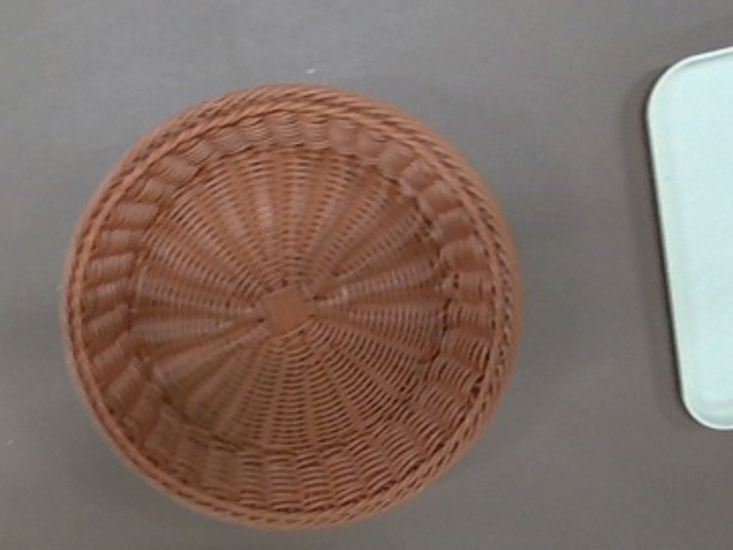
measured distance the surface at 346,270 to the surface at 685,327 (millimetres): 248
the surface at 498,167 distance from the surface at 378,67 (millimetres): 106
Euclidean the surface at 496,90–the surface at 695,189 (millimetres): 155
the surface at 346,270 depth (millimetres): 545
